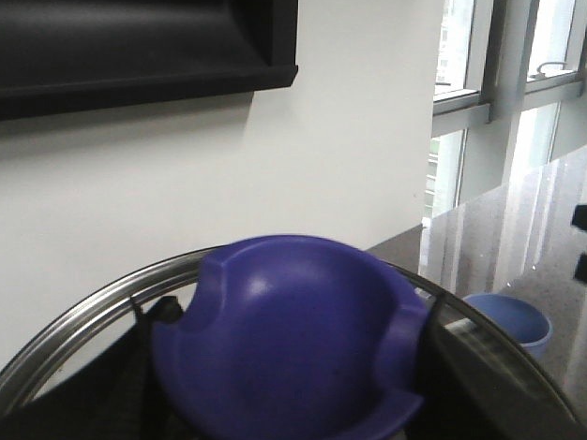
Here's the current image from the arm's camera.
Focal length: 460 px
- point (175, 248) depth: 51.9 centimeters.
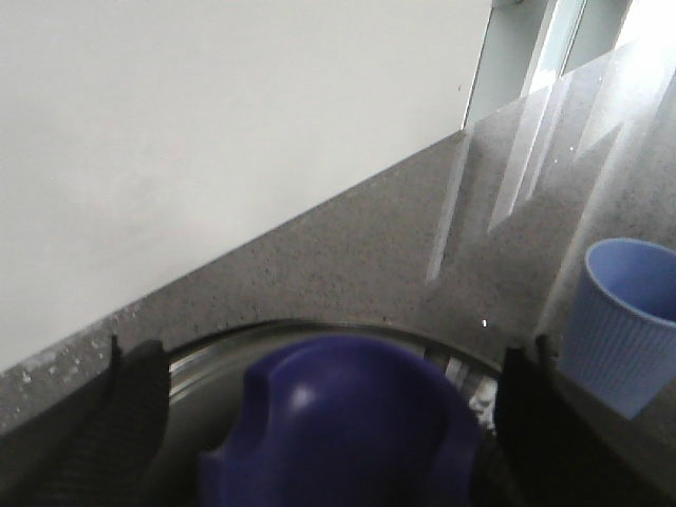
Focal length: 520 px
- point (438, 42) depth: 58.0 centimeters.
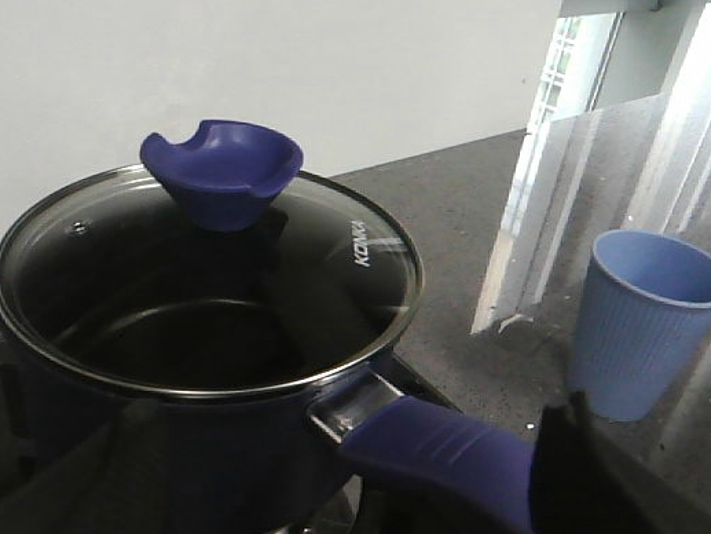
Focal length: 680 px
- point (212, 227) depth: 26.1 centimeters.
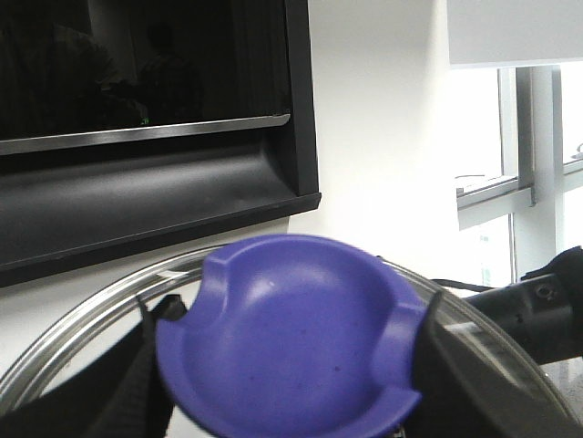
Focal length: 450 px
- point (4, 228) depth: 41.8 centimeters.
